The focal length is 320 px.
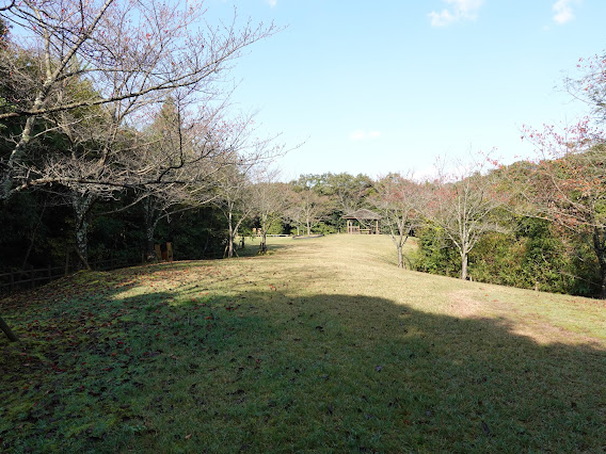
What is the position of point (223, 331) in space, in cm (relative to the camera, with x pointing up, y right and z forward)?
(-210, -160, 644)

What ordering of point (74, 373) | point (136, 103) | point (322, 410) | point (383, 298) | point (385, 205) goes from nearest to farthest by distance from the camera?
point (322, 410), point (74, 373), point (136, 103), point (383, 298), point (385, 205)

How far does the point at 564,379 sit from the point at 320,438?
385 centimetres

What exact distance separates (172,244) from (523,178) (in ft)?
61.2

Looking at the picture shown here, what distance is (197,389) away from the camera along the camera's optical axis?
14.1ft

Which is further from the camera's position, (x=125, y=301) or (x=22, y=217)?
(x=22, y=217)

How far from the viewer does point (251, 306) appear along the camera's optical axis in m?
8.09

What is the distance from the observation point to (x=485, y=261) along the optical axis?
1731cm

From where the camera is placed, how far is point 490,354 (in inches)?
224

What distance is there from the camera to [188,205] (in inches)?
752

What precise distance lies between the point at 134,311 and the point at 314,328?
4152mm

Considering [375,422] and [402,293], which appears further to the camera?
[402,293]

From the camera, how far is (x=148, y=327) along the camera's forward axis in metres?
6.48

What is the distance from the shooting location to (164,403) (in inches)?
155

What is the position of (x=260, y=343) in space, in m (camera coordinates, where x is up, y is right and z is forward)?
(-2.14, -0.78, 5.93)

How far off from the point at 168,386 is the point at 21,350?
2818mm

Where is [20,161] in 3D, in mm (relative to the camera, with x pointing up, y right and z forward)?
(2039, -8775, 9823)

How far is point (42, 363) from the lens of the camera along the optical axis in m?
4.84

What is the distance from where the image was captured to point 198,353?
18.1 feet

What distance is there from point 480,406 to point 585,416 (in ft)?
3.61

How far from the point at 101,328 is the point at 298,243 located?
30.2m

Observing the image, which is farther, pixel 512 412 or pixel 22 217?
pixel 22 217

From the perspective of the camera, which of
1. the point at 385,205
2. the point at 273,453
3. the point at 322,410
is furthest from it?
the point at 385,205
